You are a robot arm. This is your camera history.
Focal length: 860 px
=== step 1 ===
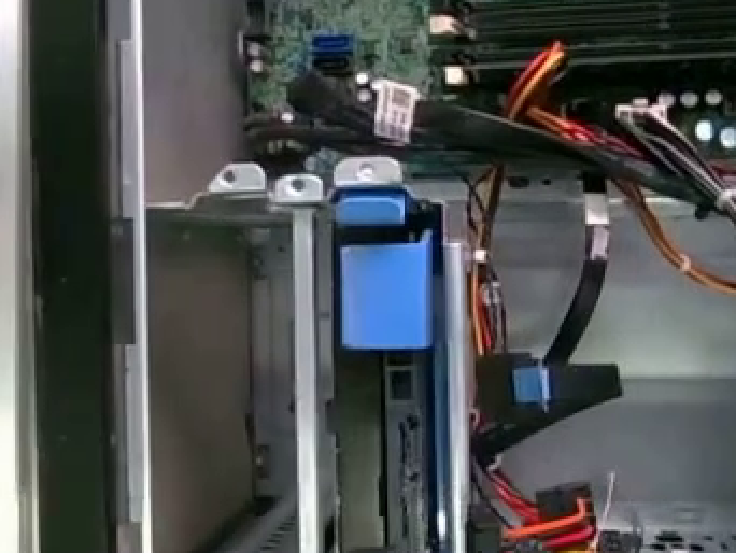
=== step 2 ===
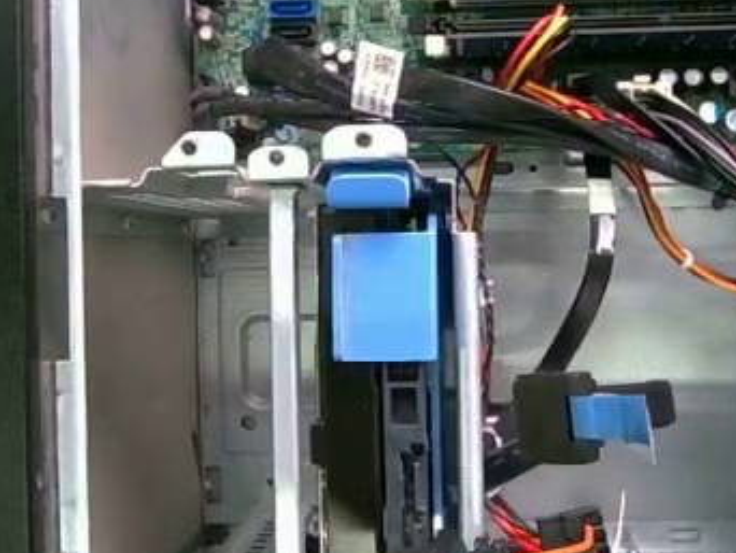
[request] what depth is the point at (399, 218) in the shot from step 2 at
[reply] 18.1 centimeters
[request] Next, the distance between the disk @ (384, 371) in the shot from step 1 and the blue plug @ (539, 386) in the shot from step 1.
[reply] 6.3 centimeters
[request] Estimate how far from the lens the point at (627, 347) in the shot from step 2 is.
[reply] 32.2 centimeters
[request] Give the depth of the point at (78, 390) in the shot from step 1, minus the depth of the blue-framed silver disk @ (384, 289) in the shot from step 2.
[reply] 3.8 centimeters
